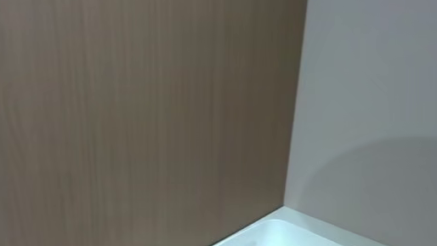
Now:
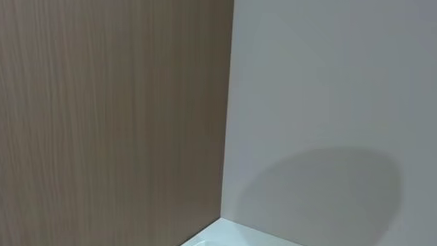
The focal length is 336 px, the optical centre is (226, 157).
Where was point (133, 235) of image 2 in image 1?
[202, 209]
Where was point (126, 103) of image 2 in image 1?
[205, 83]
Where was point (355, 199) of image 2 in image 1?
[429, 192]
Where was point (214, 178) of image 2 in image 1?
[280, 165]
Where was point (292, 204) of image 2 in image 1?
[359, 195]
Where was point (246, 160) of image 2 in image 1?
[312, 148]
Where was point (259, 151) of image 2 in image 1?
[327, 139]
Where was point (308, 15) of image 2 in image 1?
[386, 1]
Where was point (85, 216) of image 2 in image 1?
[164, 185]
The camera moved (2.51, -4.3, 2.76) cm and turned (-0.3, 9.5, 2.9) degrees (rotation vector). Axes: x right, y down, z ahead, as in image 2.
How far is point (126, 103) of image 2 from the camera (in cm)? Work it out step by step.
In image 1: (205, 83)
Lens distortion: small
Corrected for the turn = (205, 83) rotated by (0.3, -9.5, -2.9) degrees = (144, 82)
Shift in y = 82 - 103 = -21 px
Pixels from centre = 82 - 157 = -75 px
Depth = (focal length * move down - pixels from centre * move ahead) / shift = (336 * (-4.3) - (-75) * 2.76) / (-21) = (-1444.8 - (-207)) / (-21) = -1237.8 / (-21) = 58.9 cm
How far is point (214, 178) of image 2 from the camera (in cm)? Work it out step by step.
In image 1: (280, 165)
Lens distortion: small
Corrected for the turn = (280, 165) rotated by (0.3, -9.5, -2.9) degrees = (224, 162)
Shift in y = 162 - 178 = -16 px
Pixels from centre = 162 - 157 = 5 px
Depth = (focal length * move down - pixels from centre * move ahead) / shift = (336 * (-4.3) - 5 * 2.76) / (-16) = (-1444.8 - 13.8) / (-16) = -1458.6 / (-16) = 91.2 cm
